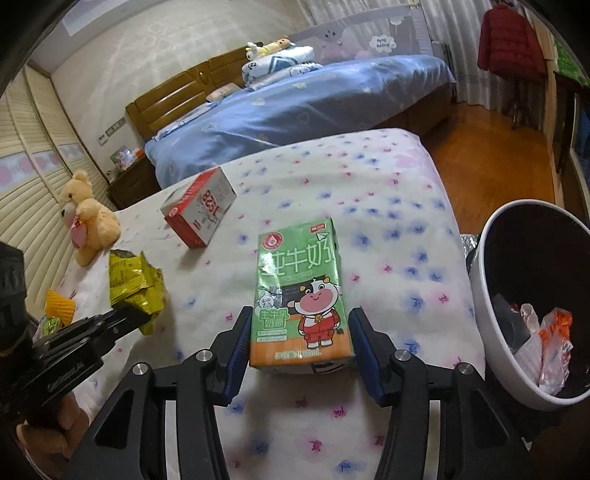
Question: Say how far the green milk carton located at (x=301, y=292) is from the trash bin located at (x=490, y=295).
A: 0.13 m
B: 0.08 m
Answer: A: 0.13 m

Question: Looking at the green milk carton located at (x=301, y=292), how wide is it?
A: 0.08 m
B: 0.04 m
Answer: B: 0.04 m

